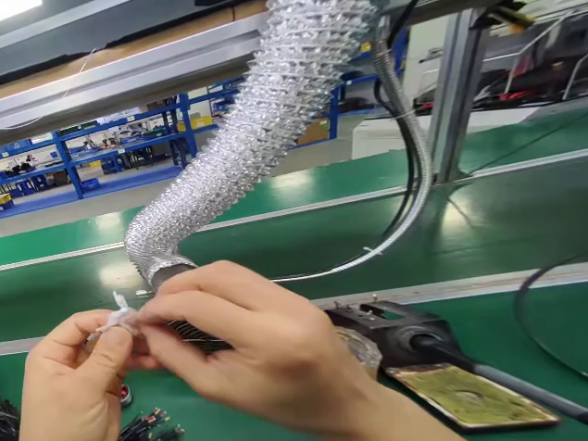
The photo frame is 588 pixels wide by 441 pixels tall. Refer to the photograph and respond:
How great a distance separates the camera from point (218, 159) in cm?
37.0

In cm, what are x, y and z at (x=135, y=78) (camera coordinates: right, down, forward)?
(-14.0, -21.6, 33.1)

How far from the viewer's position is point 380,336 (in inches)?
18.12

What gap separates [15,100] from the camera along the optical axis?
256mm

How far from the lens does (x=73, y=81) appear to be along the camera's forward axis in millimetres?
290

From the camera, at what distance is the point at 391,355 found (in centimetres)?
46.3

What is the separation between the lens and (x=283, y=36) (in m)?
0.32

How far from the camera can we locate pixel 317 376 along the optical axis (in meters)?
0.15

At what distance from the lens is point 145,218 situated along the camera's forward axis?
16.33 inches

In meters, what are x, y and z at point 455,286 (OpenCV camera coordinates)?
(0.200, 0.130, 0.682)

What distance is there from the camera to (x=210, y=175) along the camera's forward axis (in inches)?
14.87
